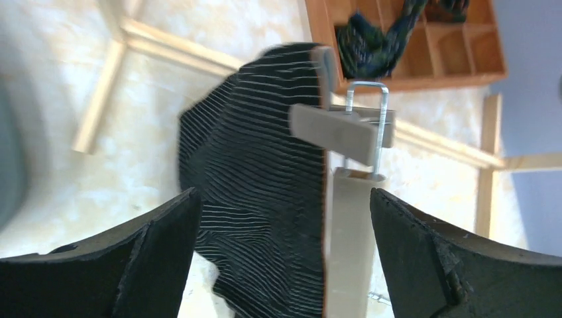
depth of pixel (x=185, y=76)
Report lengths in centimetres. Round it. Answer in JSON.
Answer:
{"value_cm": 35}
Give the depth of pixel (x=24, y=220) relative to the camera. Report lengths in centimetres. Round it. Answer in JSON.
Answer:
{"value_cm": 28}
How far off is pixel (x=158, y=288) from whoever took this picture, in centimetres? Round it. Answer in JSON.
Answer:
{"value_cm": 10}
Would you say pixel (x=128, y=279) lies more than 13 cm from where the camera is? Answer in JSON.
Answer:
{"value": false}
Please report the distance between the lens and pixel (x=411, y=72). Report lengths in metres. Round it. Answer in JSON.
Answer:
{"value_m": 0.46}
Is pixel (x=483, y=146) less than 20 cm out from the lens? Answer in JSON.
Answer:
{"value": false}
